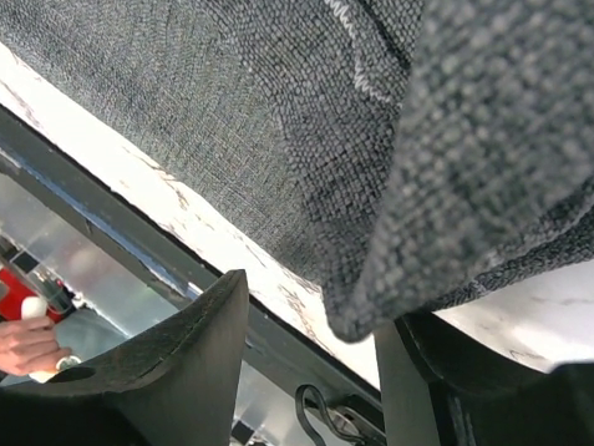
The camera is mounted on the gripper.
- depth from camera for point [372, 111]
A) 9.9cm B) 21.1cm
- A
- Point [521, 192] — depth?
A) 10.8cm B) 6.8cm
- B
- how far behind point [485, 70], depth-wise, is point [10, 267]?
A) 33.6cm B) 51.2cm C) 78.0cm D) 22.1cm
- C
